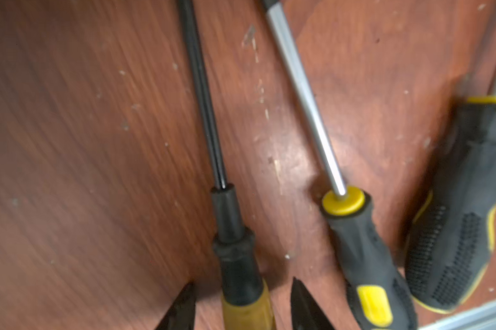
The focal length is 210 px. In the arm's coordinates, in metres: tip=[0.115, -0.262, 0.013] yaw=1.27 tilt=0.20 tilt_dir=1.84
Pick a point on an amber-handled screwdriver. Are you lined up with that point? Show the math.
Amber-handled screwdriver: at (247, 320)
Where the gripper would land: (247, 284)
Gap right in the image ≈ -0.002 m
Gap up in the image ≈ -0.001 m
Image right, in the arm's axes = (cos(yaw), sin(yaw)) = (cos(1.27), sin(1.27)) = (0.296, 0.955)
Image up, in the arm's axes = (-sin(yaw), cos(yaw)) = (-0.955, 0.296)
Move = gap right × image right + gap up × image up = -0.002 × (0.296, 0.955) + (-0.001) × (-0.955, 0.296) = (0.000, -0.002) m
New position = tip + move = (0.115, -0.262) + (0.000, -0.002) = (0.115, -0.264) m
Distance to move = √(0.000² + (-0.002)²) = 0.002 m
Lined up (within 0.02 m)? 0.002 < 0.02, so yes
